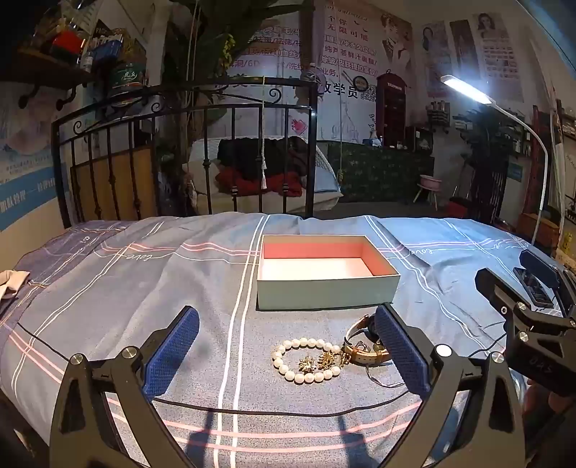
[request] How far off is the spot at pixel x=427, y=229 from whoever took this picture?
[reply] Around 55.5 cm
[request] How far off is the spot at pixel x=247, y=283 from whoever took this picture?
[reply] Around 33.9 cm
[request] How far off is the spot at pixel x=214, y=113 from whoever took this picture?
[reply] Around 208.8 cm
